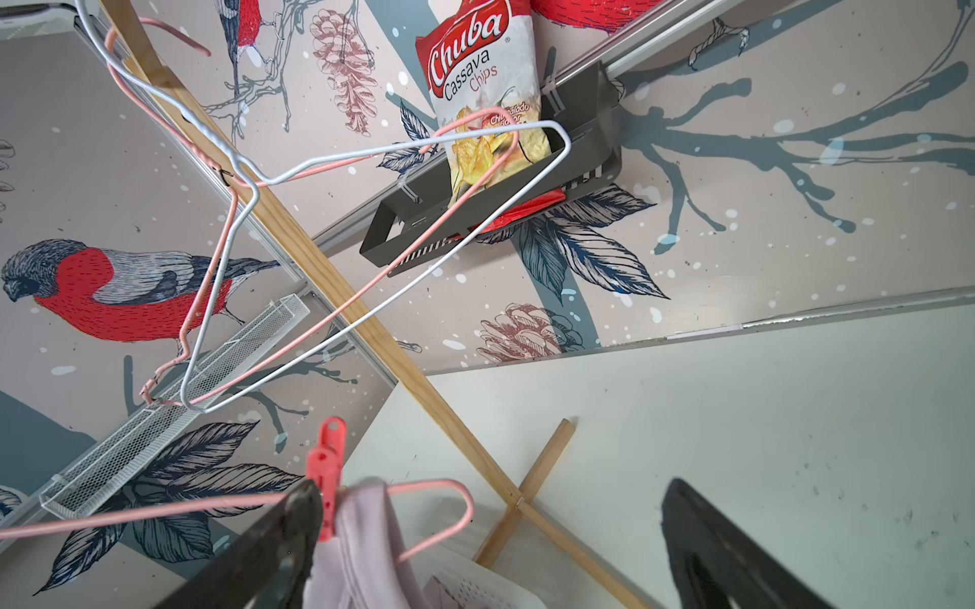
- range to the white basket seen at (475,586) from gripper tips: 14 in
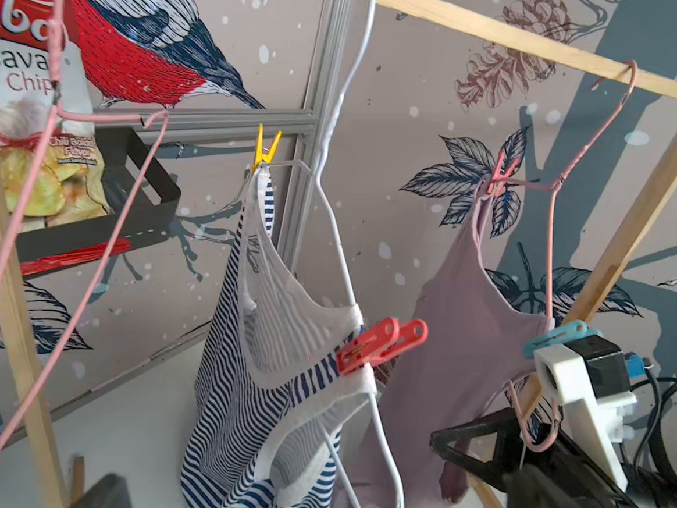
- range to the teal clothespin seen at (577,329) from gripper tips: 11 in
